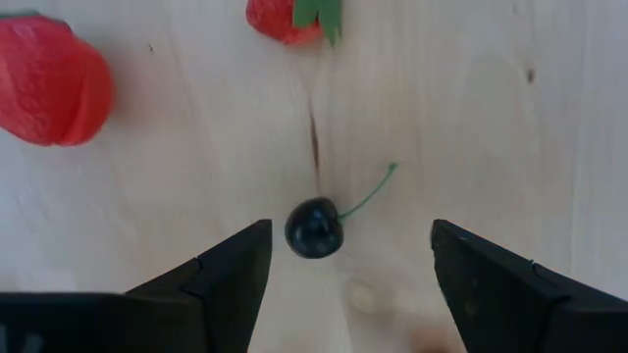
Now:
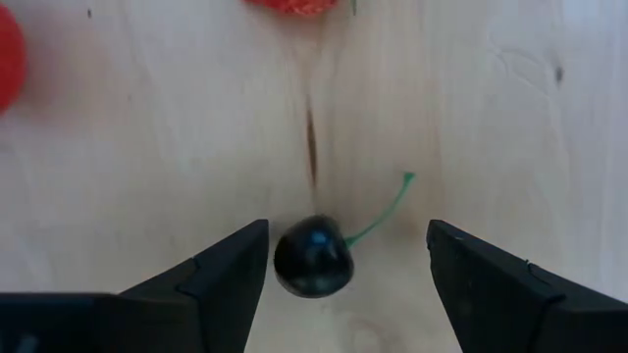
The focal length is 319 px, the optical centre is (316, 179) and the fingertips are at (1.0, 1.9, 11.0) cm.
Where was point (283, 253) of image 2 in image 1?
[290, 227]
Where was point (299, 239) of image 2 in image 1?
[302, 216]
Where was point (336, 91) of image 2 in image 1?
[332, 99]
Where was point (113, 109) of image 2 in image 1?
[173, 119]
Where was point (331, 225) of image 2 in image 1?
[327, 205]
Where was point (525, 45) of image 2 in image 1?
[497, 51]
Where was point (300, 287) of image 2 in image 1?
[304, 251]
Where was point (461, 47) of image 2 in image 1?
[439, 55]
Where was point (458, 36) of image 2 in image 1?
[437, 46]
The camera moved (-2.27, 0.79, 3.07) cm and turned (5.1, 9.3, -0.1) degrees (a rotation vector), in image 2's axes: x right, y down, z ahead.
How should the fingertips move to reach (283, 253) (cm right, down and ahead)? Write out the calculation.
Same point in image 1: (290, 227)
Lens distortion: small
Without the rotation = (290, 227) rotated by (-5.1, -9.3, 0.1) degrees = (236, 258)
Disparity in x = 236 - 283 = -47 px
Pixels from centre = 236 - 316 = -80 px
Depth = (focal length * move right - pixels from centre * move ahead) / disparity = (319 * (-2.27) - (-80) * 3.07) / (-47) = (-724.13 - (-245.6)) / (-47) = -478.53 / (-47) = 10.2 cm
Right of the camera = (x - centre x) * depth / focal length = (283 - 316) * 10.2 / 319 = -1.1 cm
Down from the camera = (y - centre y) * depth / focal length = (253 - 179) * 10.2 / 319 = 2.4 cm
From the fingertips = (right, down, depth) - fingertips = (-1.1, 2.4, 10.2) - (1.0, 1.9, 11.0) = (-2.1, 0.5, -0.8) cm
Would the fingertips close on that exact spot? maybe
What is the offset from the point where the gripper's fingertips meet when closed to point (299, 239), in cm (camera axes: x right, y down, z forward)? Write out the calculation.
Same point in image 1: (302, 216)
Lens distortion: small
Without the rotation = (302, 216) rotated by (-5.1, -9.3, 0.1) degrees = (249, 246)
Disparity in x = 249 - 299 = -50 px
Pixels from centre = 249 - 316 = -67 px
Depth = (focal length * move right - pixels from centre * move ahead) / disparity = (319 * (-2.27) - (-67) * 3.07) / (-50) = (-724.13 - (-205.69)) / (-50) = -518.44 / (-50) = 10.4 cm
Right of the camera = (x - centre x) * depth / focal length = (299 - 316) * 10.4 / 319 = -0.6 cm
Down from the camera = (y - centre y) * depth / focal length = (239 - 179) * 10.4 / 319 = 2.0 cm
From the fingertips = (right, down, depth) - fingertips = (-0.6, 2.0, 10.4) - (1.0, 1.9, 11.0) = (-1.6, 0.1, -0.6) cm
Would the fingertips close on that exact spot? yes
